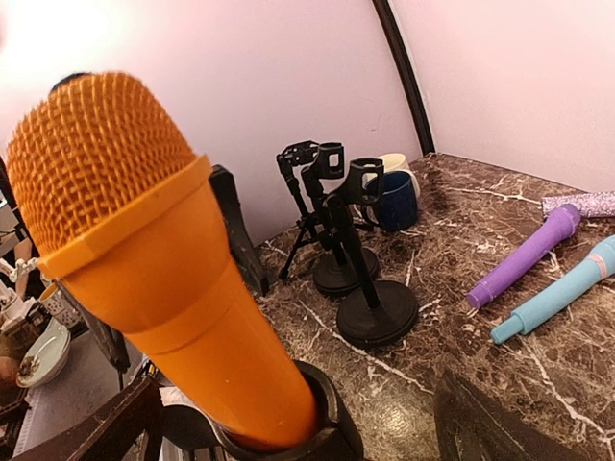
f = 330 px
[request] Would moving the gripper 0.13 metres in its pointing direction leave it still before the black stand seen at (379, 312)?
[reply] yes
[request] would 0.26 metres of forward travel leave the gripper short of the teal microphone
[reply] no
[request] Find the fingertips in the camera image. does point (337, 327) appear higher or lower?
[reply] higher
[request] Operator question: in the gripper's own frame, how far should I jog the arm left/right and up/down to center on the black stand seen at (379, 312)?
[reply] right 0.103 metres, then down 0.185 metres
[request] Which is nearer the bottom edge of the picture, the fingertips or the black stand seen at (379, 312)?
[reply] the fingertips
